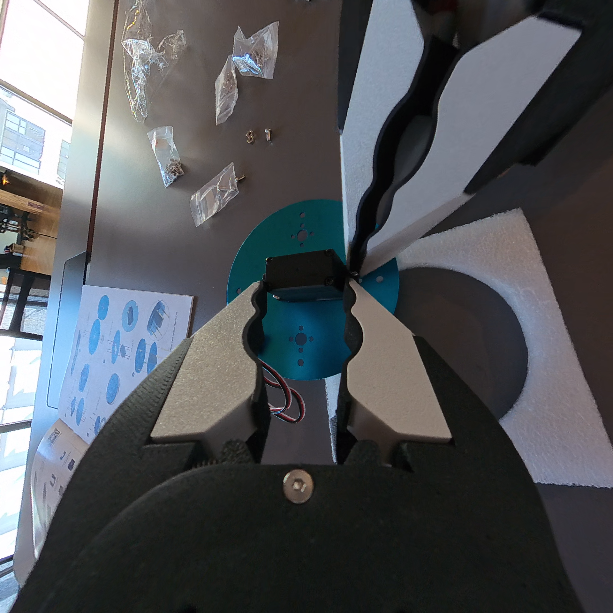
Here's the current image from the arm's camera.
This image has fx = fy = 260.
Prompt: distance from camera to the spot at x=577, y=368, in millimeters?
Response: 108 mm.

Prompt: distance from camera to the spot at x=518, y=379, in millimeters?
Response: 125 mm.

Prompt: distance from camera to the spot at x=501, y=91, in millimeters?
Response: 75 mm.

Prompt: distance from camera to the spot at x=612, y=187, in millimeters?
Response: 116 mm.

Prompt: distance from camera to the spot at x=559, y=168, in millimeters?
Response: 126 mm.

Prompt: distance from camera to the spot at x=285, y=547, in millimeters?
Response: 43 mm.

